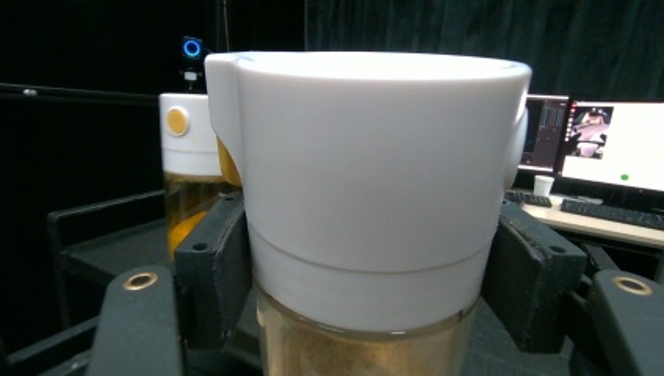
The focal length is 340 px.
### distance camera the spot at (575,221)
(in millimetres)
1181 millimetres

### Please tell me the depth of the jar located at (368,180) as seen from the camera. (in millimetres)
57 millimetres

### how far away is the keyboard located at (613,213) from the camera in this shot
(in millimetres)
1232 millimetres

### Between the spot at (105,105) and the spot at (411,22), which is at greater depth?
the spot at (411,22)

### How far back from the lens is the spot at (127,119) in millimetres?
1090 millimetres

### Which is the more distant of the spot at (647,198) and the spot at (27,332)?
the spot at (647,198)

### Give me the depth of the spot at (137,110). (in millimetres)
1114 millimetres

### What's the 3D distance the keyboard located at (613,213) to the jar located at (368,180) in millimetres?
1560 millimetres

